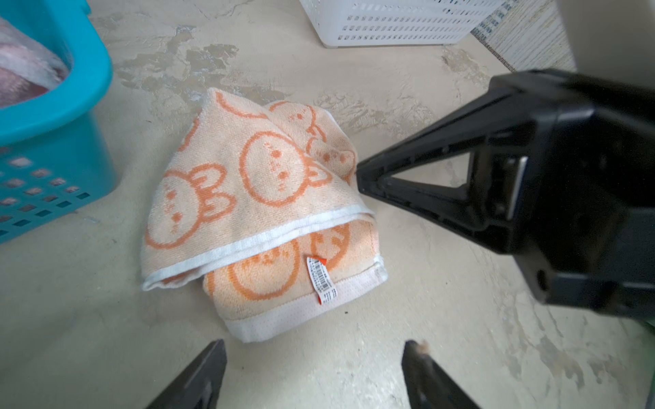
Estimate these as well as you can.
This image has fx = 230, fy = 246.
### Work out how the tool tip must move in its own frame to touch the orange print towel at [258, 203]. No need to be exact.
3 centimetres left, 2 centimetres up and 7 centimetres forward.

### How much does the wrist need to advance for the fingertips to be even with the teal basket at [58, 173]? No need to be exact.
About 6 centimetres, forward only.

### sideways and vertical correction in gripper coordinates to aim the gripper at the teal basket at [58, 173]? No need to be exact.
The gripper should go 14 centimetres left and 4 centimetres up.

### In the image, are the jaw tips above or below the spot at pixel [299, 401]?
The jaw tips appear above the spot at pixel [299, 401] in the image.

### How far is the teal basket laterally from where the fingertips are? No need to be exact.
Around 14 centimetres left.

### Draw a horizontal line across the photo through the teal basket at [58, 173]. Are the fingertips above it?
No.

